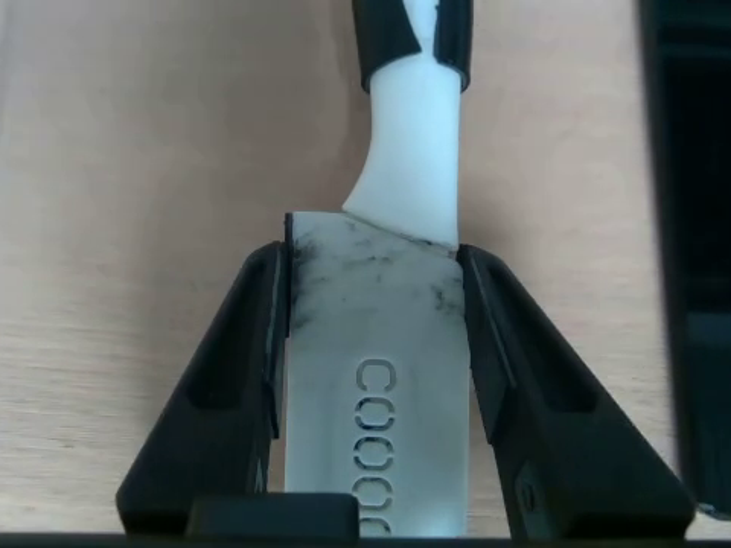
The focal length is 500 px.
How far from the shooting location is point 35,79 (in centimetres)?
13.9

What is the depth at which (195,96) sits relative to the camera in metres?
0.14

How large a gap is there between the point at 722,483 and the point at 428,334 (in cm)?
8.9

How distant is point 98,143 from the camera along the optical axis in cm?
13.9

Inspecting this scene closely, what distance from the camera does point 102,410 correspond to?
0.433ft

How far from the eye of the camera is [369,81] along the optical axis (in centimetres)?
12.9

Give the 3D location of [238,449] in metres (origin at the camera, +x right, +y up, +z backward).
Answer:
(-0.019, -0.026, -0.072)

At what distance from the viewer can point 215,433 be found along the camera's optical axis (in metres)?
0.07

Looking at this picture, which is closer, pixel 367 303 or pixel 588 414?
pixel 588 414

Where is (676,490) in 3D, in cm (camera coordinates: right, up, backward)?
(4.2, -3.0, -7.0)

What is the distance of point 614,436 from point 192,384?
6.7 cm

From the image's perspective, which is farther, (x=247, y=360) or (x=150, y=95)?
(x=150, y=95)

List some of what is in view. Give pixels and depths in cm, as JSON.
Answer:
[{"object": "smudged blade", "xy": [376, 366], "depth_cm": 11.6}]

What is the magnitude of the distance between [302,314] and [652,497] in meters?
0.07

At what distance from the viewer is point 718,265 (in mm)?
144

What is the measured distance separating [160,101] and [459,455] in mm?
126

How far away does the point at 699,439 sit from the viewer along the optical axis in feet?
0.44
